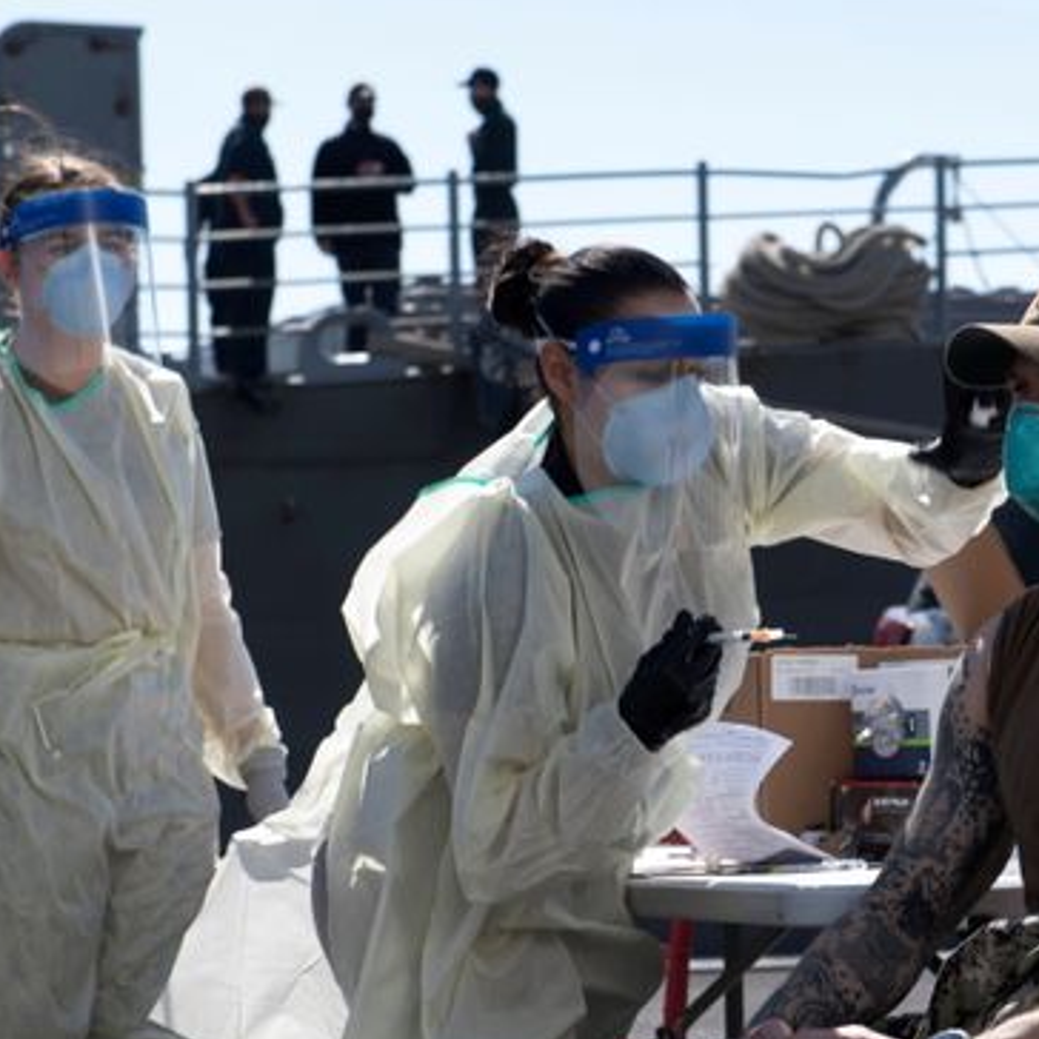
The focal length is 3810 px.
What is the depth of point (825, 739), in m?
5.398
